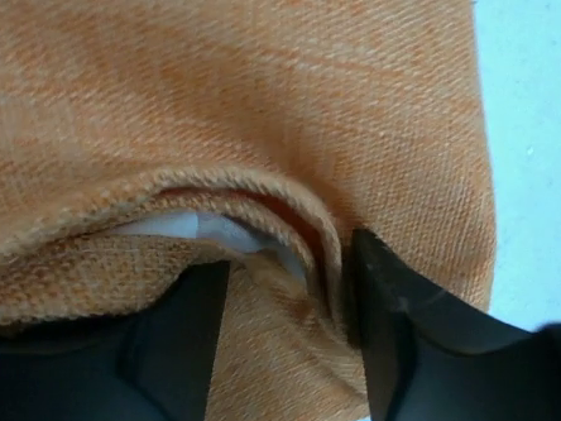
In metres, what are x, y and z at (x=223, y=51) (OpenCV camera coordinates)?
(-0.015, -0.040, 0.125)

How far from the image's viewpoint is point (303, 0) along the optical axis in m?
0.13

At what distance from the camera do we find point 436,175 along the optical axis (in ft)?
0.52

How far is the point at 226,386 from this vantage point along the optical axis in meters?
0.14

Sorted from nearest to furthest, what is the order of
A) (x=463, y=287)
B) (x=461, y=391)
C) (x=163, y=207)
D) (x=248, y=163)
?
(x=461, y=391)
(x=163, y=207)
(x=248, y=163)
(x=463, y=287)

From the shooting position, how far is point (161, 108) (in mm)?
123

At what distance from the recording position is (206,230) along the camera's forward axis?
0.384 ft

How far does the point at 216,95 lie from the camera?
12.7 centimetres

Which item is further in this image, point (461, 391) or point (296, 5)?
point (296, 5)

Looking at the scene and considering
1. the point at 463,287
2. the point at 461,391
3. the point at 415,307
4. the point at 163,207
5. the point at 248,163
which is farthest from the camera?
the point at 463,287

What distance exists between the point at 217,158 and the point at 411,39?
77 mm

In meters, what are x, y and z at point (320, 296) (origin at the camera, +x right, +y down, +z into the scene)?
(0.011, 0.023, 0.132)

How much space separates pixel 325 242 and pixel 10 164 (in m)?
0.08

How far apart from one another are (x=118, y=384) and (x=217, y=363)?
6.6 cm

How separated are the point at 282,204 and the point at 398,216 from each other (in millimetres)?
48

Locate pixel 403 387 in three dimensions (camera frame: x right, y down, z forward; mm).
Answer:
(20, 28, 79)

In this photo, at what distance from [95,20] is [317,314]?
0.09 meters

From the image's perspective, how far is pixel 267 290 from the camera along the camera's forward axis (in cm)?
13.3

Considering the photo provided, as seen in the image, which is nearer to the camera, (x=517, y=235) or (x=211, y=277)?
(x=211, y=277)

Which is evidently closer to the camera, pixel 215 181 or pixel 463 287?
pixel 215 181

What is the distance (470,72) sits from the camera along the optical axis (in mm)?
178

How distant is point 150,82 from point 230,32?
0.93 inches

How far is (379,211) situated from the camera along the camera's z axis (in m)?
0.15
